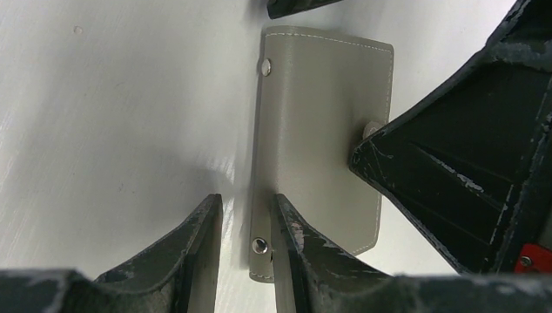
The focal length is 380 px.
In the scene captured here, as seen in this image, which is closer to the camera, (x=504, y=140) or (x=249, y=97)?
(x=504, y=140)

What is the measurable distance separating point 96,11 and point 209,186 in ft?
0.239

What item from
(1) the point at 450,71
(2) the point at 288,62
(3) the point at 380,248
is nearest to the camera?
(2) the point at 288,62

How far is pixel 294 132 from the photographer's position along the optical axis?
0.156 m

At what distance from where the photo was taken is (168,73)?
130 mm

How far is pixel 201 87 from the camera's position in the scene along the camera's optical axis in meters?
0.139

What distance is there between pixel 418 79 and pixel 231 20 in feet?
0.445

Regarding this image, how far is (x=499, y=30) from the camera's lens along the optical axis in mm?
97

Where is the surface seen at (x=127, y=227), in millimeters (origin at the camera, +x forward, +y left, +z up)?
(128, 52, -25)

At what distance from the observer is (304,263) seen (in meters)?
0.081

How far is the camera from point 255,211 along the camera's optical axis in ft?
0.517

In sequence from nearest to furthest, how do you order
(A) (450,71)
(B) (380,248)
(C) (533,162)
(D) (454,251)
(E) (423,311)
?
(E) (423,311) < (C) (533,162) < (D) (454,251) < (B) (380,248) < (A) (450,71)

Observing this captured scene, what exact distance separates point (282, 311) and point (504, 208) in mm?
62

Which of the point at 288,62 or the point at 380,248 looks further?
the point at 380,248

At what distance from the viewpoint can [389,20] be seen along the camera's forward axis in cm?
20.5

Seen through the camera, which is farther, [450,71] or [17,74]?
[450,71]

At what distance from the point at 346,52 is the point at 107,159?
0.106 m

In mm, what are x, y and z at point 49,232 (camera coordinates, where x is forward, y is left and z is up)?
(112, 71, -24)

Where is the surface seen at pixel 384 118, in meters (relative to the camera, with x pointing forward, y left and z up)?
(0.183, -0.051, 0.018)

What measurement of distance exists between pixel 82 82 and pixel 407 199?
0.116m

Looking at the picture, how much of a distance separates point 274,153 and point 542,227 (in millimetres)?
91

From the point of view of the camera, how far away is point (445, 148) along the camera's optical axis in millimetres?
123

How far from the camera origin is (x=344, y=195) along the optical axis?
0.174 metres
